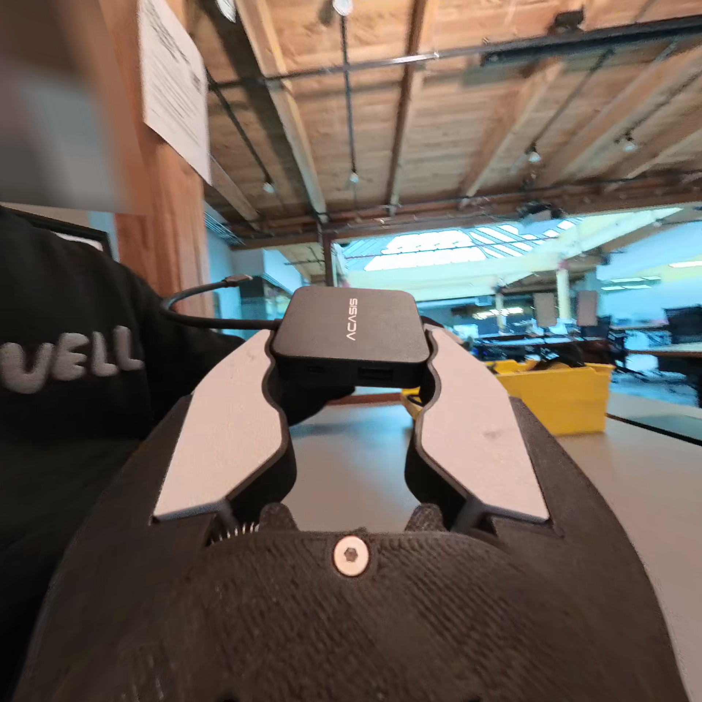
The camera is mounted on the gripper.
The z-distance from the camera to the spot at pixel [58, 511] is 23.9 centimetres.
Relative to the camera, the spot at pixel [455, 46] sits at a depth of 261.3 centimetres.
Checking the grey table @ [626, 513] against the dark grey switch @ [353, 327], the farther from the camera turns out to be the grey table.
In camera coordinates, the spot at pixel [103, 305] has a depth of 35.3 centimetres.
